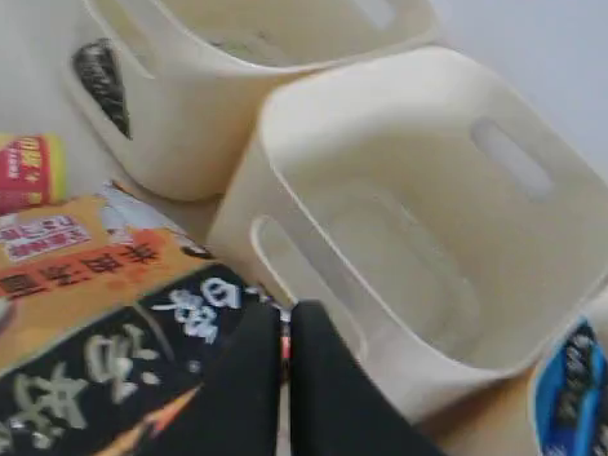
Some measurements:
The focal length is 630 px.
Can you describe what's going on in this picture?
Two cream bins with rounded corners and slot handles sit at the top and right, and the nearer one looks empty. At the lower left is an orange and black package with large printed characters, with a smaller red and yellow item above it and something blue at the right edge. Dark gripper fingers poke in from the bottom, and the whole image is rather blurry.
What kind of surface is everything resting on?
The things seem to be on a light brown or tan surface, though only small patches of it show.
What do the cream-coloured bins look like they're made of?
Smooth, rigid plastic
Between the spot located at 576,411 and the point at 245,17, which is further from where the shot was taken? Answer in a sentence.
Of the point at 245,17 and the spot located at 576,411, the one with the larger depth is the point at 245,17.
